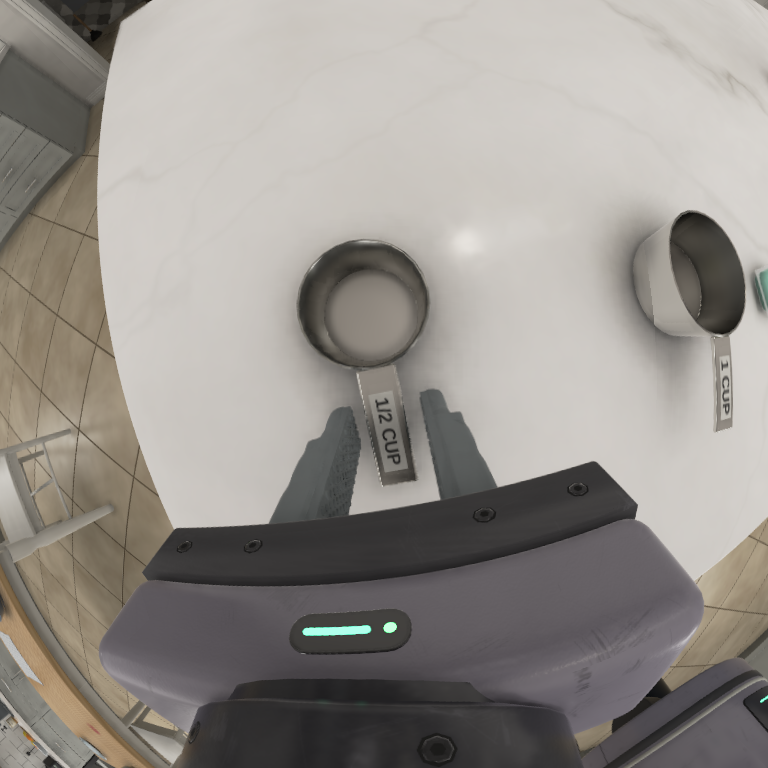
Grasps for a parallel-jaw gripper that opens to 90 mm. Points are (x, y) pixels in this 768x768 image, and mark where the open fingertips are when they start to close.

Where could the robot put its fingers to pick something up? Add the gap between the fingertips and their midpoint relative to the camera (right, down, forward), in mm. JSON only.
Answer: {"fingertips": [[311, 361], [444, 332]], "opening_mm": 80, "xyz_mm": [-4, -22, 199]}

